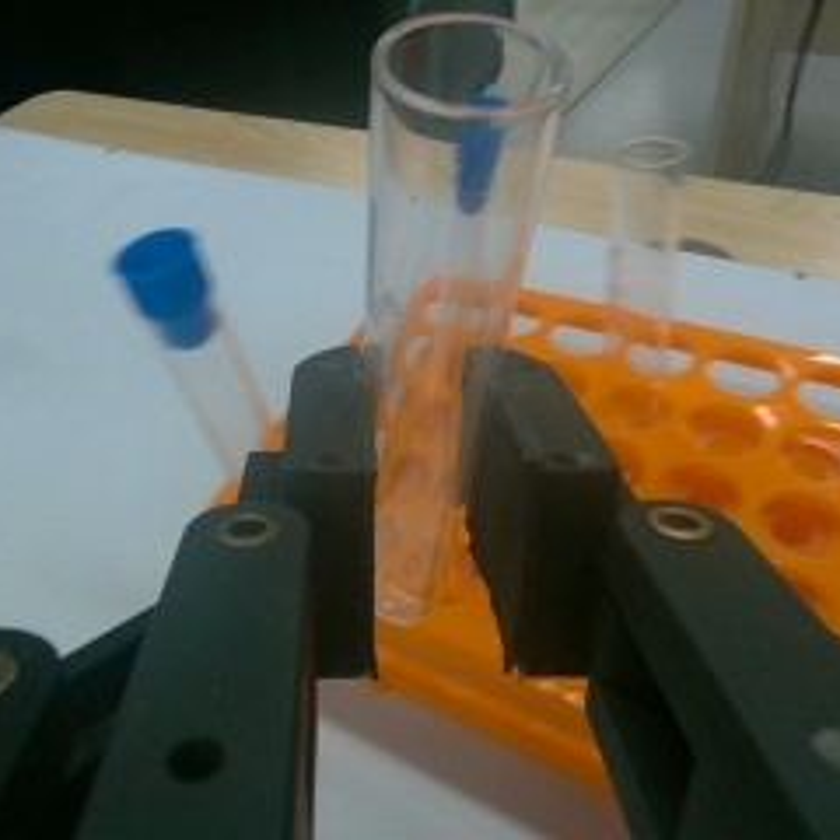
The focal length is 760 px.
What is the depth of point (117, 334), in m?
0.344
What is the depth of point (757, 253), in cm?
35.2
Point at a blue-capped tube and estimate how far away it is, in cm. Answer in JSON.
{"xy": [159, 264], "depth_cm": 13.9}
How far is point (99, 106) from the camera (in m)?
0.600
